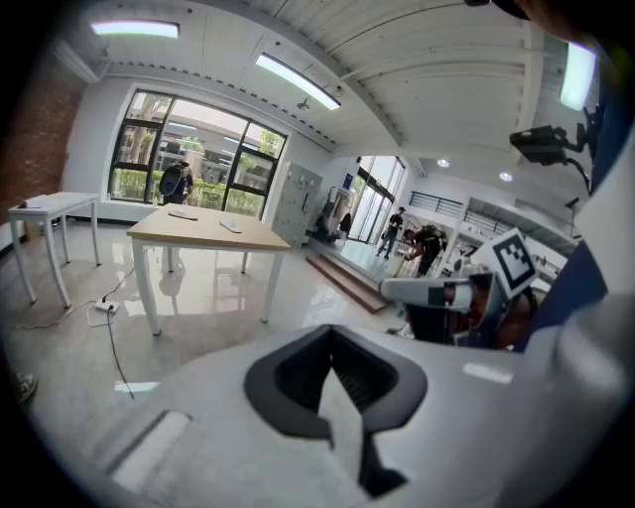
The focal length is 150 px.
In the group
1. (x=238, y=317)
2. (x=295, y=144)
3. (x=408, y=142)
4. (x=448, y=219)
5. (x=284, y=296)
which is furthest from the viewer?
(x=448, y=219)

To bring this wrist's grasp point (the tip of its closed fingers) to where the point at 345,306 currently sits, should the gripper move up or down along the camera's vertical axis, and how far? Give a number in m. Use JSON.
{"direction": "down", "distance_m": 0.645}

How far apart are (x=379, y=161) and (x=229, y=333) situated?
6294 mm

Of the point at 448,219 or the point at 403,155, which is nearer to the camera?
the point at 403,155

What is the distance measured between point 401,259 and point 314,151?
3085 mm

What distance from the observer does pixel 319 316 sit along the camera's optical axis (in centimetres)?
148.8

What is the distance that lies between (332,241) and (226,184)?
3.094 m

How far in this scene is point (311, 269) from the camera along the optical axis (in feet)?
8.385

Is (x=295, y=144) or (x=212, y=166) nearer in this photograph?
(x=212, y=166)

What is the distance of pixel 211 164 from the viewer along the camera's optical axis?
2289mm

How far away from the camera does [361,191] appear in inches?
196.49

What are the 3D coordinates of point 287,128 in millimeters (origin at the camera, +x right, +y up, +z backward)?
(-735, 2560, -2550)

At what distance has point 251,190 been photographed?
2976 millimetres

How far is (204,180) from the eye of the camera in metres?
2.341

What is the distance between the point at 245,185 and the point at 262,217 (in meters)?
0.828

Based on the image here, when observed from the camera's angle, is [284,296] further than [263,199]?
No

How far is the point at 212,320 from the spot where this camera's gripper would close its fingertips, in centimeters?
132.2

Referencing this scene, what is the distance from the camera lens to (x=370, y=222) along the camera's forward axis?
607.0 cm

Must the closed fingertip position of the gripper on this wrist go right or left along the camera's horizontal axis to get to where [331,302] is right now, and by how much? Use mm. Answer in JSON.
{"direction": "right", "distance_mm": 109}

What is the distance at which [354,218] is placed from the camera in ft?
17.252

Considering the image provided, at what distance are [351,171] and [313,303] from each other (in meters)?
3.877

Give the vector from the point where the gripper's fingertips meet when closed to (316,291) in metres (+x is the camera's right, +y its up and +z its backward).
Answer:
(-0.095, -0.481, -1.834)

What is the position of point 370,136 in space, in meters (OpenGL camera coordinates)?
(0.896, 2.148, -2.314)

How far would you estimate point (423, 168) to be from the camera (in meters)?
5.663

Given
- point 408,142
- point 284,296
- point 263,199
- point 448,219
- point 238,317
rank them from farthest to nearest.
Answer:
point 448,219 → point 263,199 → point 408,142 → point 284,296 → point 238,317

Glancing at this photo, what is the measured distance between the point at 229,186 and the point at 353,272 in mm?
3024

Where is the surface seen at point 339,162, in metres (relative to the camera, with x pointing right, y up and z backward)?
(0.464, 2.396, -3.653)
